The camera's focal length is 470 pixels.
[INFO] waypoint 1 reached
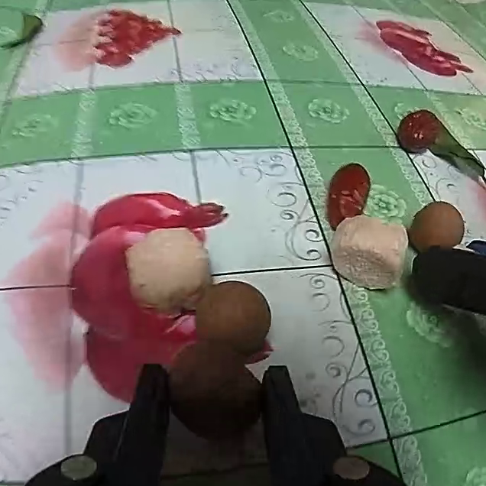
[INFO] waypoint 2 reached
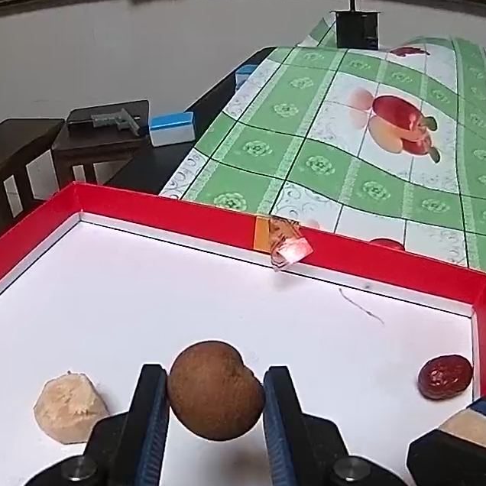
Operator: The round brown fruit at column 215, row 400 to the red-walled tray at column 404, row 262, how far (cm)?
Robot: Best guess: 16.5 cm.
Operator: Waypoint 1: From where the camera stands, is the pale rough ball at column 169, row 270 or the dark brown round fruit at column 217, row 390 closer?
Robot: The dark brown round fruit sits closer.
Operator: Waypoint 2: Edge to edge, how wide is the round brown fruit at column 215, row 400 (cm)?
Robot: 2.2 cm, roughly.
